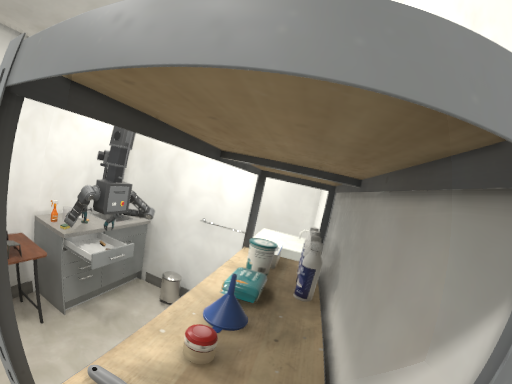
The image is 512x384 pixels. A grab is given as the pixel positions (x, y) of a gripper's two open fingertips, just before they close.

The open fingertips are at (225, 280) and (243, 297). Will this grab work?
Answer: Yes

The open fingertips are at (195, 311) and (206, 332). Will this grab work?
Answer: No

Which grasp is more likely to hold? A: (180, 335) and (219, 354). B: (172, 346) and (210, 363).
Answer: A

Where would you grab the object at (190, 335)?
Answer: [[178, 339], [221, 348]]

